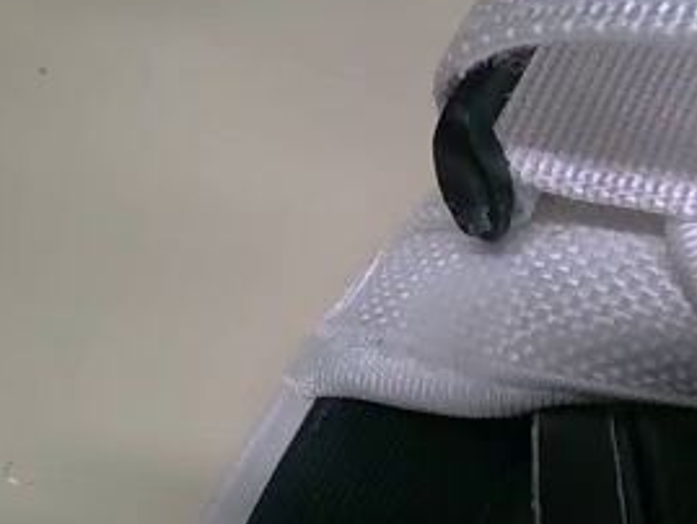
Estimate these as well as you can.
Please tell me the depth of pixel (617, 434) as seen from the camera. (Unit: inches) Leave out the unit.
2.9
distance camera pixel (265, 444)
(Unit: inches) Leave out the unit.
4.9
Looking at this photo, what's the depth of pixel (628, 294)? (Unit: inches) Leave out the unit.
3.0
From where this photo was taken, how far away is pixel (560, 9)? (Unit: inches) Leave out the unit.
2.7
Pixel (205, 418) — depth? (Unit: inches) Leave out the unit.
5.1
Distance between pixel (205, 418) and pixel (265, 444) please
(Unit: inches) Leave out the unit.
0.4
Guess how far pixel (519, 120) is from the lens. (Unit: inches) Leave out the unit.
3.1
